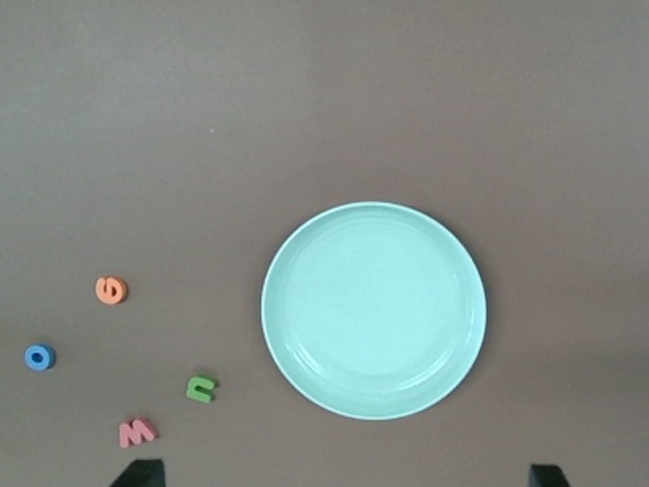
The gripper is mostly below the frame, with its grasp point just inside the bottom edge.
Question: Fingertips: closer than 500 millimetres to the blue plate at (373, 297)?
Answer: yes

